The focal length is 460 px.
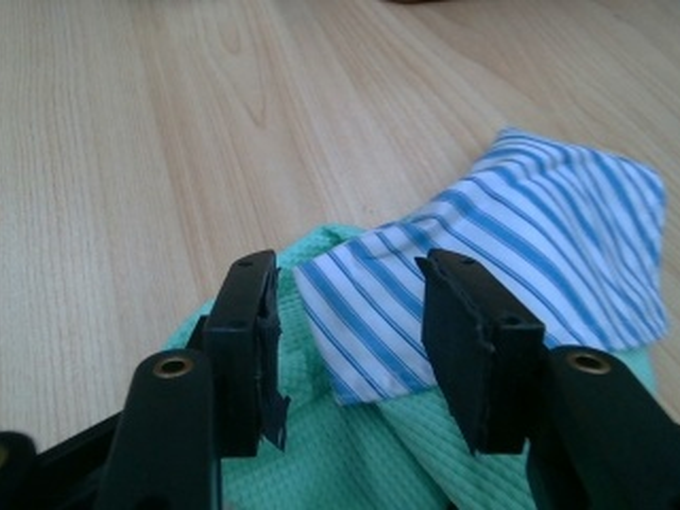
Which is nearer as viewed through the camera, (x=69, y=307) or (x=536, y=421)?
(x=536, y=421)

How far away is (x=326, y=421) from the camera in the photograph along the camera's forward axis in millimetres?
123

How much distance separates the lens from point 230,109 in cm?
20.1

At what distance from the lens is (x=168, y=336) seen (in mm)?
145

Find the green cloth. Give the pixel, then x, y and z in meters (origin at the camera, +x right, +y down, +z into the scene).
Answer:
(351, 447), at (0.003, 0.049, 0.118)

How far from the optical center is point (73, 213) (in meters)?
0.163

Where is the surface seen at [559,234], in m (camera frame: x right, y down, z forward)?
(0.068, -0.006, 0.147)

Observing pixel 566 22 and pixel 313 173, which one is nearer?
pixel 313 173

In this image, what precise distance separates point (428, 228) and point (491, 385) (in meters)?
0.064

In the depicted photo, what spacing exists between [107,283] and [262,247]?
5.5cm

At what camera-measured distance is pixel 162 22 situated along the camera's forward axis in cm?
22.5

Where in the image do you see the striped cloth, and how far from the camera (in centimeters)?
[519,256], 13.3 centimeters

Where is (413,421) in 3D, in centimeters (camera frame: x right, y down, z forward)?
(1.7, 3.8, 10.7)

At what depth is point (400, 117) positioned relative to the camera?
0.700ft

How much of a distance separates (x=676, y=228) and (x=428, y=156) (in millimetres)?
109

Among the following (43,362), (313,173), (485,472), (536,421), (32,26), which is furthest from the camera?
(32,26)

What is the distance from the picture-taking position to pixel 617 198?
166 mm

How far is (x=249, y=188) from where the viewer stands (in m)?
0.181

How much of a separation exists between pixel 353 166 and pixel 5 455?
16.1 cm
